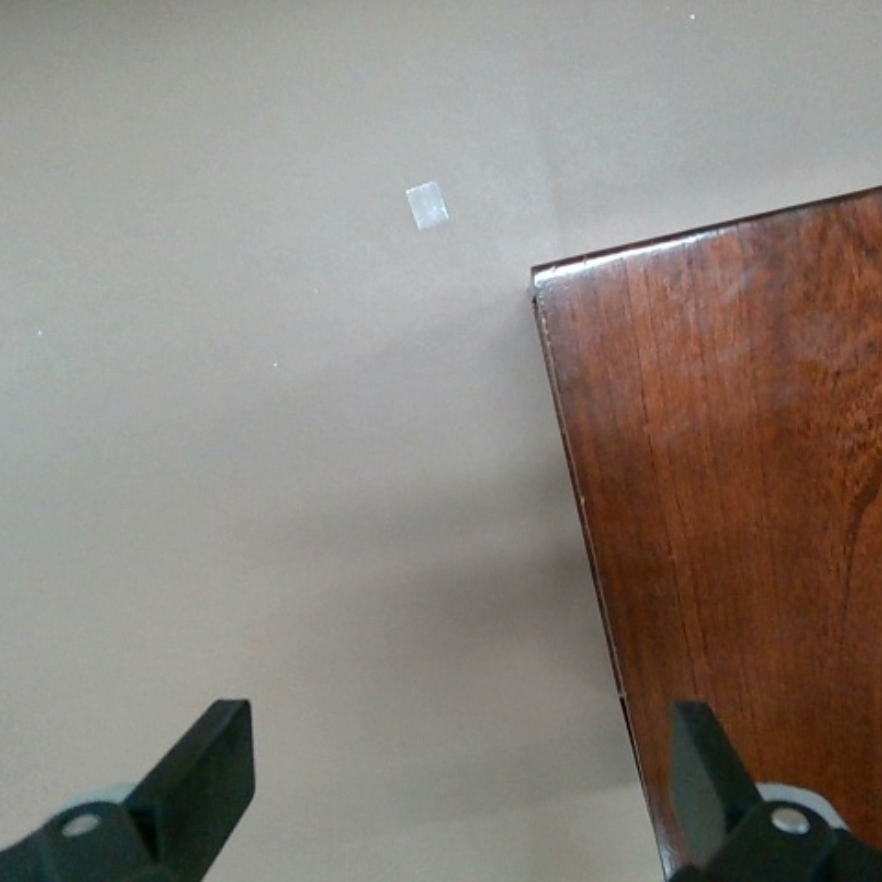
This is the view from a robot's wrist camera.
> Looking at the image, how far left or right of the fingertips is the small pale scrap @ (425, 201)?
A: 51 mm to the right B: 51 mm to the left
B
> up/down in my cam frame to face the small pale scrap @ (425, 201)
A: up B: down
A
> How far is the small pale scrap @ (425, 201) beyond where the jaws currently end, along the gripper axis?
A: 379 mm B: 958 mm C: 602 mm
A
